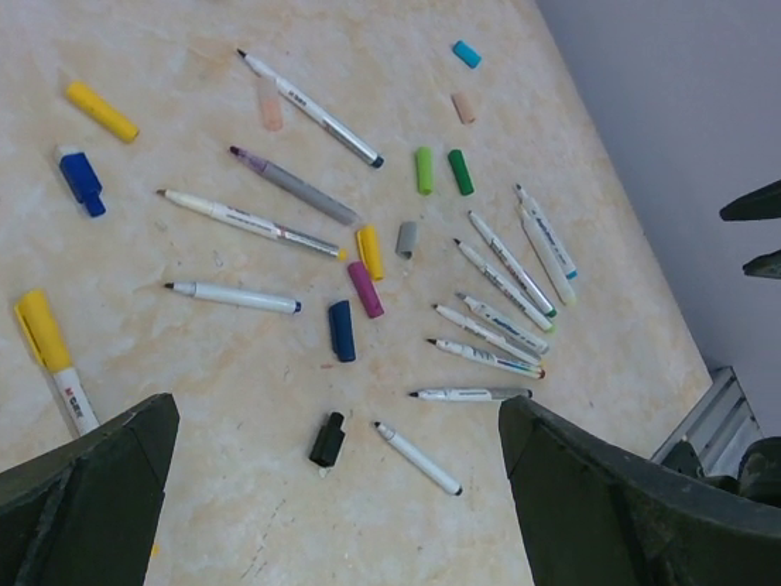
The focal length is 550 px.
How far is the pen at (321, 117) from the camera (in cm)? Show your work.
Physical span ≈ 13.3 cm
Endpoints: (240, 50), (380, 165)
Span in the image = √((380 - 240)² + (165 - 50)²) = 181 px
Depth = focal length × physical span / span in the image = 550 × 13.3 / 181 = 40.4 cm
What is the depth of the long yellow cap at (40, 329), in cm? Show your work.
Physical span ≈ 4.0 cm
Endpoints: (26, 294), (58, 371)
Span in the image = √((58 - 26)² + (371 - 294)²) = 83 px
Depth = focal length × physical span / span in the image = 550 × 4.0 / 83 = 26.5 cm
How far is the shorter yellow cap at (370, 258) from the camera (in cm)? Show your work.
Physical span ≈ 4.0 cm
Endpoints: (364, 227), (375, 279)
Span in the image = √((375 - 364)² + (279 - 227)²) = 53 px
Depth = focal length × physical span / span in the image = 550 × 4.0 / 53 = 41.5 cm
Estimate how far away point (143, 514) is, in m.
0.125
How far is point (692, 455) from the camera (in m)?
0.602
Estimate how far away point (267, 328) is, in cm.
34.6
